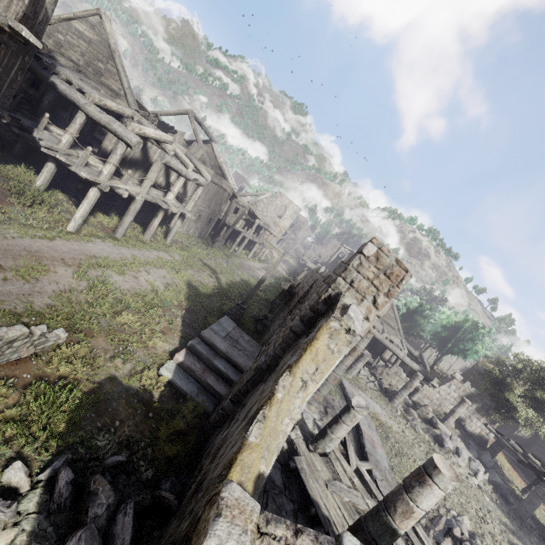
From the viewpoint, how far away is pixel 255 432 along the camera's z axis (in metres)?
4.82

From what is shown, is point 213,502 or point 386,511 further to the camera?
point 386,511

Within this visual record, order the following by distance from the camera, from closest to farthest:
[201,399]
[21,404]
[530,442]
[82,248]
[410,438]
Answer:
[21,404]
[201,399]
[82,248]
[410,438]
[530,442]

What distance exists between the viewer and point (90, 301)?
8594mm

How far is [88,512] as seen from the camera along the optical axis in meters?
4.25

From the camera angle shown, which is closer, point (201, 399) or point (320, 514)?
point (320, 514)

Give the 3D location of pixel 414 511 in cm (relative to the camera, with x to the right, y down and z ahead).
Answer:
(244, 412, 470)

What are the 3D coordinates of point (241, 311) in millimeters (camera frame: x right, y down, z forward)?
(-1664, 2074, 14586)

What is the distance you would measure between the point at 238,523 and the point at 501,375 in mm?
27011

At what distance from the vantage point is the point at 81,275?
9.03 metres

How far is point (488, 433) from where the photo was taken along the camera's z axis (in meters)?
20.5

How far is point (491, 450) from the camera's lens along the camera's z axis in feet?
59.3

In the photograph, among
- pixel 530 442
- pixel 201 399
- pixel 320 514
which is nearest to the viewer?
pixel 320 514

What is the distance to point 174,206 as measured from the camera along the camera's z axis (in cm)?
1625

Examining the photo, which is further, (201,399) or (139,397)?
(201,399)

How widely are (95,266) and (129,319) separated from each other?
8.90 ft

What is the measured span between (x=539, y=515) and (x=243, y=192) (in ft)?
242

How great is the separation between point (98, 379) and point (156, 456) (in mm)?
2404

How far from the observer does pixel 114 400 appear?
678 cm

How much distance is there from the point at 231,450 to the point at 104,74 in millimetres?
17975

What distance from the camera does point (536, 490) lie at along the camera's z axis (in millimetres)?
14789

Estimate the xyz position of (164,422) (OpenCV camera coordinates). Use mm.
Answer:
(-2841, 3964, 7188)

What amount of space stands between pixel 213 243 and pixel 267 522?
28393 mm
